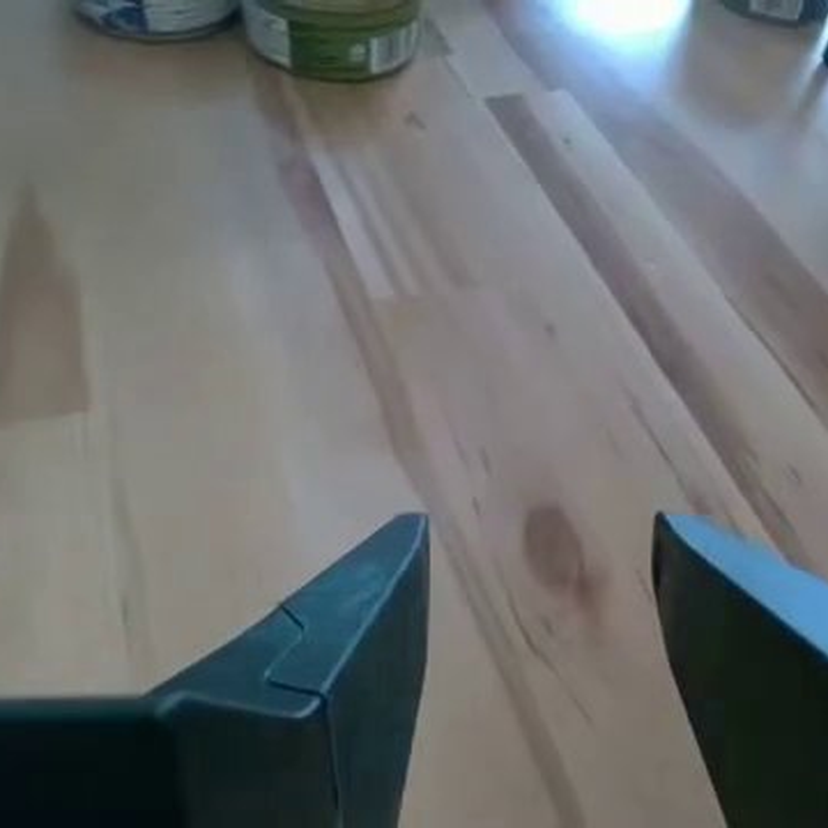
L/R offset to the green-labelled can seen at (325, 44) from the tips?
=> left 8.0 centimetres
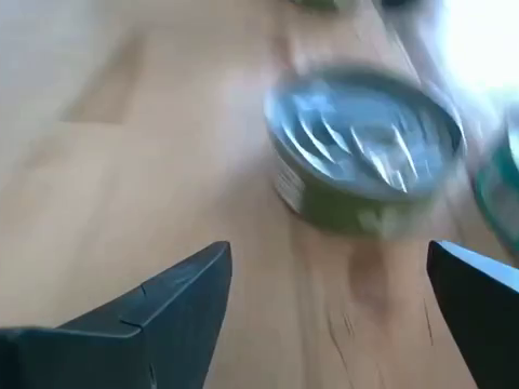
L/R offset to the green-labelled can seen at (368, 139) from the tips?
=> right 1.8 centimetres
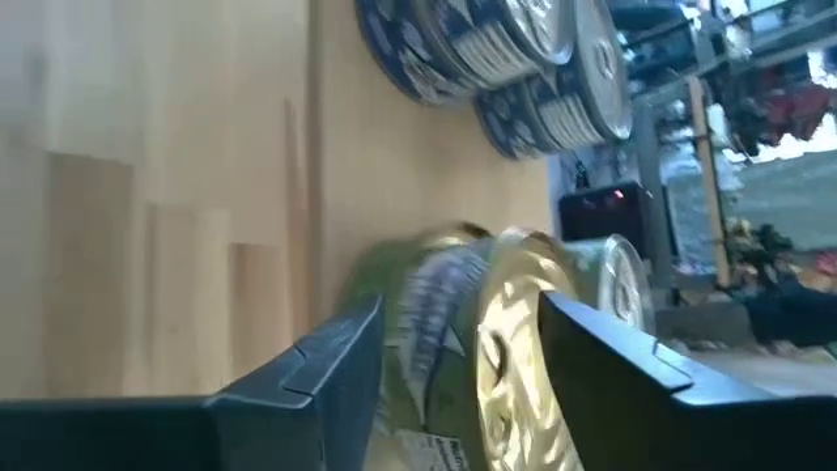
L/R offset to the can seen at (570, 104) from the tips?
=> right 6.6 centimetres
